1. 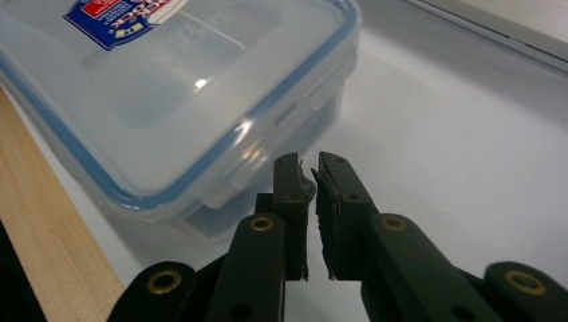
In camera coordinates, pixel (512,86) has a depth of 17.4 cm.
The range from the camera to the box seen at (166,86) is 11.4 cm.
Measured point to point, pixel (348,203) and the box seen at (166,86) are 8.4 cm apart.
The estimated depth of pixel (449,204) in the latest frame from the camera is 14.7 cm.
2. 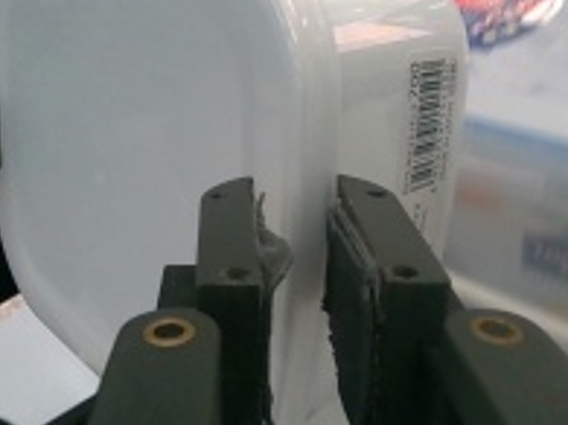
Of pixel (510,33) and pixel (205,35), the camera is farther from pixel (510,33).
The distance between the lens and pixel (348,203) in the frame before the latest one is 7.7 cm.
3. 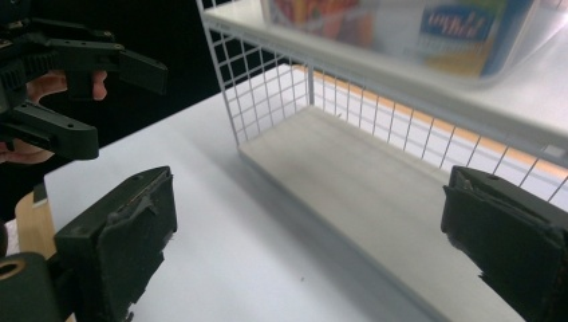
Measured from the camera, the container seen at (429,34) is 14.2 cm away.
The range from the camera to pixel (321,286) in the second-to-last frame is 11.0 cm.
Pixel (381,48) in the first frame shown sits 19.9 cm from the camera.
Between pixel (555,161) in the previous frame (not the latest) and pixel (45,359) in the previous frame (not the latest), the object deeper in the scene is pixel (45,359) in the previous frame (not the latest).
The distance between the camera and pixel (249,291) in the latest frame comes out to 29.0 cm.
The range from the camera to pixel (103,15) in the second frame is 13.7 cm.
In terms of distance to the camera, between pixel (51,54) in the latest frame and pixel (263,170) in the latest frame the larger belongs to pixel (263,170) in the latest frame.
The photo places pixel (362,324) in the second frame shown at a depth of 8.1 cm.
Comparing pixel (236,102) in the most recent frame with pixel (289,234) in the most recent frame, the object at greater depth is pixel (236,102) in the most recent frame.
